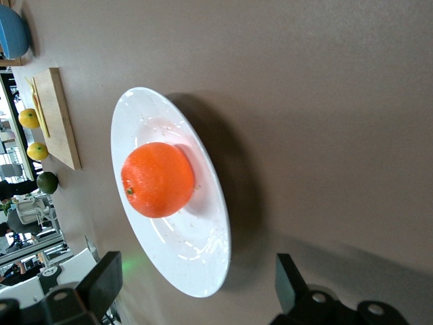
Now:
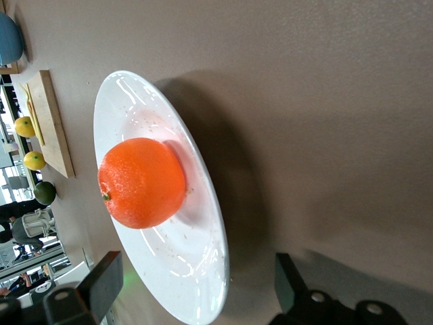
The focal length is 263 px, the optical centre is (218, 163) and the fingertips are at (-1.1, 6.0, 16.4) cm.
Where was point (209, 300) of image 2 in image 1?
[212, 277]
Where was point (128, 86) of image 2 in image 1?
[145, 99]
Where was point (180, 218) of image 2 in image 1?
[187, 209]
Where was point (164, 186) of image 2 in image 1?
[178, 184]
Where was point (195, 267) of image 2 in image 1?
[200, 251]
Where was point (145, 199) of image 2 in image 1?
[163, 194]
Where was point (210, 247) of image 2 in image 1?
[214, 234]
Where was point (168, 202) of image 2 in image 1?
[180, 197]
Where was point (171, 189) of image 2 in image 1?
[183, 186]
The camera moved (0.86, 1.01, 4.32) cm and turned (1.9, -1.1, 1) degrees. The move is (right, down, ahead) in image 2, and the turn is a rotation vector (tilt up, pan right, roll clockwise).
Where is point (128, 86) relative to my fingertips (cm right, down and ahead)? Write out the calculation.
Same point in image 1: (145, 99)
Lens distortion: small
With the camera's turn undone = (145, 99) rotated by (-1.9, 1.1, -1) degrees = (150, 110)
Shift in y = 110 - 86 = 24 px
Pixels from centre = 110 - 163 = -53 px
Depth = (focal length * move down - pixels from centre * move ahead) / shift = (263 * 1.01 - (-53) * 4.32) / 24 = (265.63 - (-228.96)) / 24 = 494.59 / 24 = 20.6 cm
Right of the camera = (x - centre x) * depth / focal length = (128 - 218) * 20.6 / 263 = -7.0 cm
Down from the camera = (y - centre y) * depth / focal length = (86 - 163) * 20.6 / 263 = -6.0 cm
Offset = (right, down, depth) - fingertips = (-7.0, -6.0, 20.6) - (-1.1, 6.0, 16.4) = (-5.9, -12.0, 4.2) cm
Is that point where the fingertips would close? no
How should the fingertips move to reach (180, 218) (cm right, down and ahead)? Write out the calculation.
Same point in image 1: (187, 209)
Lens distortion: small
With the camera's turn undone = (187, 209) rotated by (-1.9, 1.1, -1) degrees = (193, 218)
Shift in x = 193 - 180 = 13 px
Pixels from centre = 193 - 218 = -25 px
Depth = (focal length * move right - pixels from centre * move ahead) / shift = (263 * 0.86 - (-25) * 4.32) / 13 = (226.18 - (-108)) / 13 = 334.18 / 13 = 25.7 cm
Right of the camera = (x - centre x) * depth / focal length = (180 - 218) * 25.7 / 263 = -3.7 cm
Down from the camera = (y - centre y) * depth / focal length = (218 - 163) * 25.7 / 263 = 5.4 cm
Offset = (right, down, depth) - fingertips = (-3.7, 5.4, 25.7) - (-1.1, 6.0, 16.4) = (-2.6, -0.6, 9.3) cm
Is that point where the fingertips would close? no
